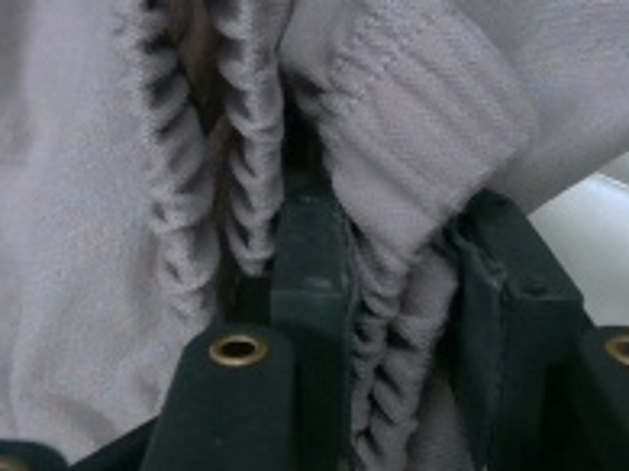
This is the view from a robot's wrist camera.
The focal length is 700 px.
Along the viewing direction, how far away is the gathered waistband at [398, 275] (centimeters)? 9.3 centimeters
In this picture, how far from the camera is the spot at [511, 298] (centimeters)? 7.8 centimeters
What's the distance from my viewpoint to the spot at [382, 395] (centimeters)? 9.6 centimeters
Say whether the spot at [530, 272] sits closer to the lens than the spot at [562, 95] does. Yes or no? Yes
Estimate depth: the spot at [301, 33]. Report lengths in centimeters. 9.8 centimeters
